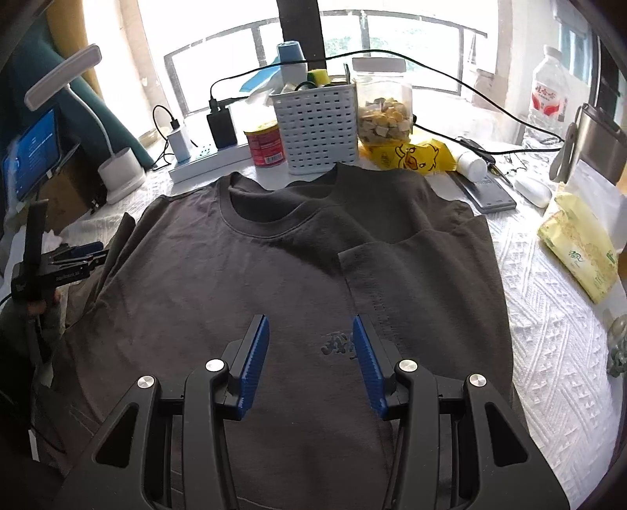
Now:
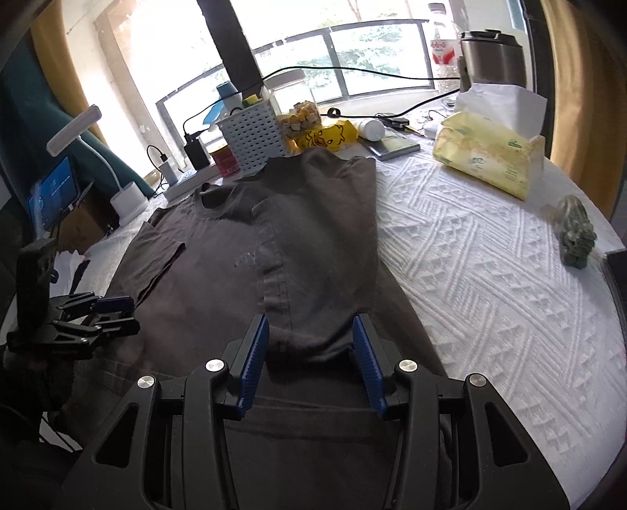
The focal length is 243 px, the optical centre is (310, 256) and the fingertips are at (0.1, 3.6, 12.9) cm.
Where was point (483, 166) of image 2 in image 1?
[580, 265]
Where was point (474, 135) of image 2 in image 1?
[577, 224]
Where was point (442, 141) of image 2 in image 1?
[553, 221]
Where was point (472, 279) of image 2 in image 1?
[561, 390]
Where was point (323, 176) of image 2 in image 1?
[432, 225]
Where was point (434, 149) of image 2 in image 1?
[541, 224]
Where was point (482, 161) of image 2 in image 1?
[580, 258]
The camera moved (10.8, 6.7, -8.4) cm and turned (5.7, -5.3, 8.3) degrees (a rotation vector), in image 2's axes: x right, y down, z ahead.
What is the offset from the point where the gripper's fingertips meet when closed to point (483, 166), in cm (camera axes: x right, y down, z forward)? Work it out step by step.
Match in image 1: (580, 265)
Lens distortion: too large to triangulate
Depth ≈ 18.1 cm
Right of the camera ≈ 17.0 cm
Down from the camera ≈ -8.8 cm
From the fingertips = (right, down, depth) − fingertips = (17.0, -8.8, 18.1) − (0.1, 3.6, 12.9) = (16.9, -12.4, 5.2) cm
Between the fingers? no
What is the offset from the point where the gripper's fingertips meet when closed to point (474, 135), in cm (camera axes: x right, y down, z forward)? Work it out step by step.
Match in image 1: (577, 224)
Lens distortion: too large to triangulate
Depth ≈ 18.8 cm
Right of the camera ≈ 17.3 cm
Down from the camera ≈ -12.8 cm
From the fingertips = (right, down, depth) − fingertips = (17.3, -12.8, 18.8) − (0.1, 3.6, 12.9) = (17.2, -16.4, 5.9) cm
Between the fingers? no
